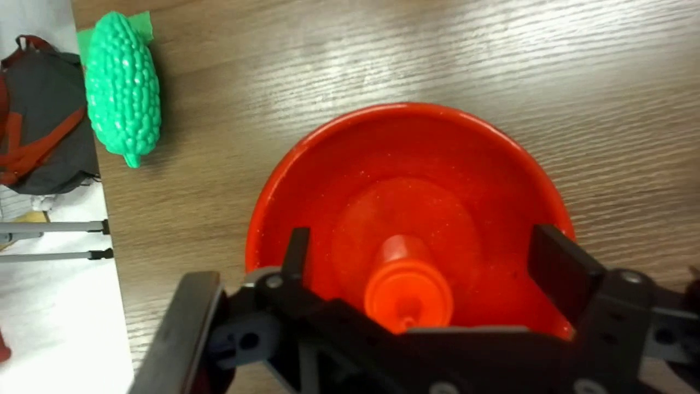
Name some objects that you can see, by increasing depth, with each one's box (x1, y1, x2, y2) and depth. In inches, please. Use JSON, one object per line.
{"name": "orange plastic bottle", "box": [364, 235, 453, 333], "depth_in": 6.4}
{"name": "red bowl", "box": [246, 103, 574, 338], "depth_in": 9.4}
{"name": "green bitter melon toy", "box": [85, 12, 161, 168], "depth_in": 9.6}
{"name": "green tape", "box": [77, 11, 154, 65], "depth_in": 11.1}
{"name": "black and red backpack", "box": [0, 36, 98, 195], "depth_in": 38.0}

